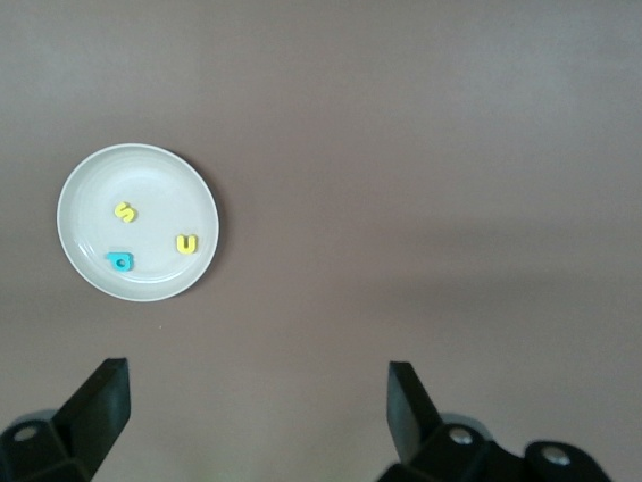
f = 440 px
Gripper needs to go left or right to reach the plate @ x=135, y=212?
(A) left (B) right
(A)
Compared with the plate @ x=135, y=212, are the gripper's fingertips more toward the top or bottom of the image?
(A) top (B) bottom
(B)
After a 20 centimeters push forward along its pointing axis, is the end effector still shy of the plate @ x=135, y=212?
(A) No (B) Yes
(B)
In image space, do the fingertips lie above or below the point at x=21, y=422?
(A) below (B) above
(B)
